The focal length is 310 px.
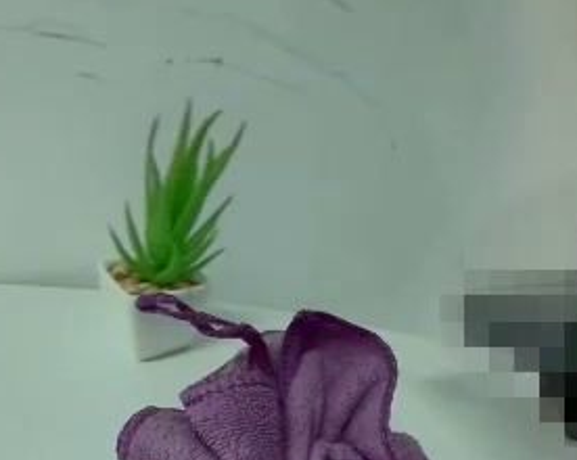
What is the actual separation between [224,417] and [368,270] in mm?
305

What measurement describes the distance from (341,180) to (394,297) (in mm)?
187

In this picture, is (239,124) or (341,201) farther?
(341,201)

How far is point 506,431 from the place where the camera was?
0.170 metres

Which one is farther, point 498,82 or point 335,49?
point 498,82

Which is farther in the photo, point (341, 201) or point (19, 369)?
point (341, 201)

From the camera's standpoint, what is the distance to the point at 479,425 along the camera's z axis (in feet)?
0.561

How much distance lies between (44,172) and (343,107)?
0.787 feet

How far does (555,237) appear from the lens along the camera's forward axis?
55.8 cm

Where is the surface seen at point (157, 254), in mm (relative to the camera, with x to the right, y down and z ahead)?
(-64, 10, 149)

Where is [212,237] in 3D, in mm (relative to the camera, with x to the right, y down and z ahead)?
(-41, 3, 167)

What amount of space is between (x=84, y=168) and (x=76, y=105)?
0.042m

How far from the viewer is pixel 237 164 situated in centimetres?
25.2

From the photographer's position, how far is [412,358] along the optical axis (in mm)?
236

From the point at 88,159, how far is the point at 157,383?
0.513ft

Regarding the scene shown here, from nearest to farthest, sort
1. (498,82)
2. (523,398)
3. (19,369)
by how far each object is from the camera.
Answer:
(19,369) → (523,398) → (498,82)

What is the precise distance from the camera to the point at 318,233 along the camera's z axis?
311 millimetres

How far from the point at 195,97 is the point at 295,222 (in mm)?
136

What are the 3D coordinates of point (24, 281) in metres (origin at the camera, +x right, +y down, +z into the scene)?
(-0.196, 0.028, 0.191)

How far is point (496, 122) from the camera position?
0.397 meters

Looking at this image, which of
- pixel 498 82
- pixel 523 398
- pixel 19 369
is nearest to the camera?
pixel 19 369

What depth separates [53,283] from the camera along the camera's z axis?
7.96 inches

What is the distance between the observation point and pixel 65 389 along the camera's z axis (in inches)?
4.68
